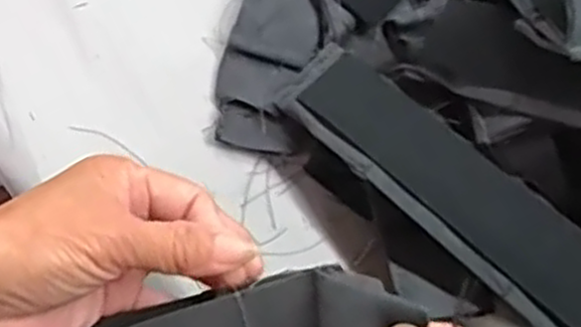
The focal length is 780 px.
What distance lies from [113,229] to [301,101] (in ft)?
0.461

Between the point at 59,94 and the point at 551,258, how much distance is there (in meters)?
0.254

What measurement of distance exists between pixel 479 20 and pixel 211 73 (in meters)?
0.140

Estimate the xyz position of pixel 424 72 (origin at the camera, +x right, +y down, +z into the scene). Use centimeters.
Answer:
(6.6, -4.6, 40.0)

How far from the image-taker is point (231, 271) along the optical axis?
31.0 centimetres

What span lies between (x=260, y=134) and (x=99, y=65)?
0.318 ft

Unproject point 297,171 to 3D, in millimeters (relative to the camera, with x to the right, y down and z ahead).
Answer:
(3, 4, 423)

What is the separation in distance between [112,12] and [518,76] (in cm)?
21.3

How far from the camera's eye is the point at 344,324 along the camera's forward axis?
0.290 m

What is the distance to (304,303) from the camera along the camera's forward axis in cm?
30.5

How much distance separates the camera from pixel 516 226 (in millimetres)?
364

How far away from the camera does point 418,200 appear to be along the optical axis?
372 mm

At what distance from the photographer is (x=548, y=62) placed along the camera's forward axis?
1.247ft

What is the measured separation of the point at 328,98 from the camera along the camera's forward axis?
0.395m

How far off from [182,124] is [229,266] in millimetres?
130

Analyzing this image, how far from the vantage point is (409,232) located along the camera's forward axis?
1.296ft

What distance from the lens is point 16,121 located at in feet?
1.328

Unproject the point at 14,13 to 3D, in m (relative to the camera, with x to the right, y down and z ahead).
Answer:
(-0.152, -0.082, 0.412)
